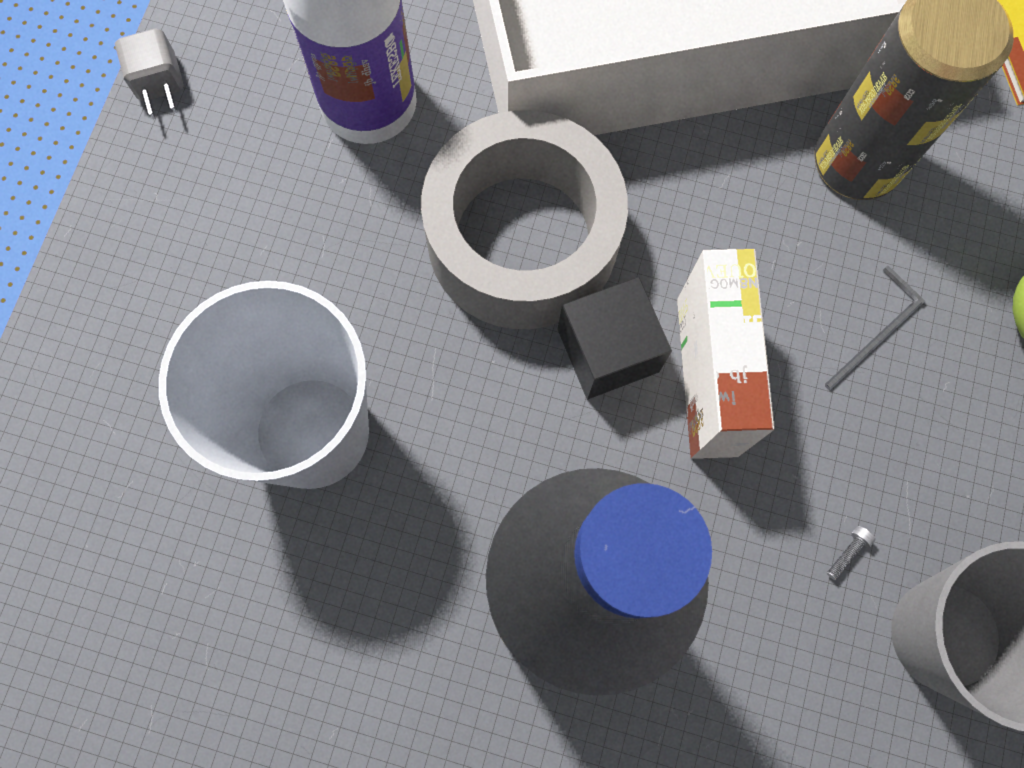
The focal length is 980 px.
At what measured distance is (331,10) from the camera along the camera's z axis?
461 mm

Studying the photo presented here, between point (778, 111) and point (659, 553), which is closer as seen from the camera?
point (659, 553)

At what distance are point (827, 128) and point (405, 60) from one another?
23.9 centimetres

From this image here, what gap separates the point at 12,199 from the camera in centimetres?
143.5

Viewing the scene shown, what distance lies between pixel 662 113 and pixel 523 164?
90 mm

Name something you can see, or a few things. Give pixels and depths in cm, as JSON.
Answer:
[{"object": "plug", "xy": [149, 66], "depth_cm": 55.7}, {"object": "cup", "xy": [267, 386], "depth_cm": 52.1}]

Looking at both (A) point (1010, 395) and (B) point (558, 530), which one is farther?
(A) point (1010, 395)

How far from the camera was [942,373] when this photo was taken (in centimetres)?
54.7

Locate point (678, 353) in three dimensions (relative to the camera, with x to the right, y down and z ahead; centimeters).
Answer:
(9.3, -1.7, 54.8)

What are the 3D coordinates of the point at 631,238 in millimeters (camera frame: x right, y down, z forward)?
(69, -84, 565)

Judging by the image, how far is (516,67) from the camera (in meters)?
0.59

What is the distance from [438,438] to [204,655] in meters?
0.16

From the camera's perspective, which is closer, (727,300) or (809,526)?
(727,300)

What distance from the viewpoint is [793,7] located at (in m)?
0.60

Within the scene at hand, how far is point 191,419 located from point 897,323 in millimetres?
380

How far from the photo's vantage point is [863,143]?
0.52 meters

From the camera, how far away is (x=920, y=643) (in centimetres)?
45.7

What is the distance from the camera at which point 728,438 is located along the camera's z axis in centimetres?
48.0
